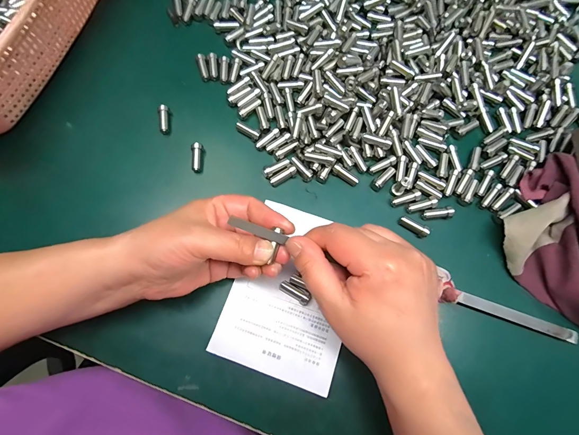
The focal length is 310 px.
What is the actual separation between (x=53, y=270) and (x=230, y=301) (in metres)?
0.127

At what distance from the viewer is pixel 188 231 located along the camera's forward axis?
0.676 feet

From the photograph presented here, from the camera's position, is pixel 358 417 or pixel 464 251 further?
pixel 464 251

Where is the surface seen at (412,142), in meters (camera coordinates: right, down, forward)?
(0.123, -0.075, 0.308)

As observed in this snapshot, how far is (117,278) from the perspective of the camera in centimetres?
20.9

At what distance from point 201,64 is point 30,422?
1.051ft

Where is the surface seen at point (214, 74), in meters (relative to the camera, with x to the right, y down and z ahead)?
(-0.078, -0.149, 0.321)

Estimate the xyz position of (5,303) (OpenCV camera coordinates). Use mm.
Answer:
(-184, 56, 200)

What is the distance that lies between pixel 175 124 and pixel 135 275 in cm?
16.7

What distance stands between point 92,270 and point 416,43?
36.6 cm

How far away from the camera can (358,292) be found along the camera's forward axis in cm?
18.5

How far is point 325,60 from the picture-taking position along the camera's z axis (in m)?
0.312

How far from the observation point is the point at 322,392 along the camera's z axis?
9.65 inches

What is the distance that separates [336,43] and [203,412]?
1.183ft

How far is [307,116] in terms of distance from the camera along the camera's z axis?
30.6 centimetres

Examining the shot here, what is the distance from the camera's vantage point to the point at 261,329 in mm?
261

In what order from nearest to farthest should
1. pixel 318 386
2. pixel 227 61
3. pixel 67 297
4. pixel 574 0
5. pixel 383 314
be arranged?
pixel 383 314
pixel 67 297
pixel 318 386
pixel 227 61
pixel 574 0

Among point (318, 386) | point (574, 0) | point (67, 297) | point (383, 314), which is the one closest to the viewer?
point (383, 314)

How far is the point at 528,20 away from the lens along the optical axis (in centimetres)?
34.0

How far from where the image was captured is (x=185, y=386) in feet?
0.819

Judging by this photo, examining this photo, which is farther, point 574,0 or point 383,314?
point 574,0

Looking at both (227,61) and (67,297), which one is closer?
(67,297)

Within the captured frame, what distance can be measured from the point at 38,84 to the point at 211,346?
300 millimetres
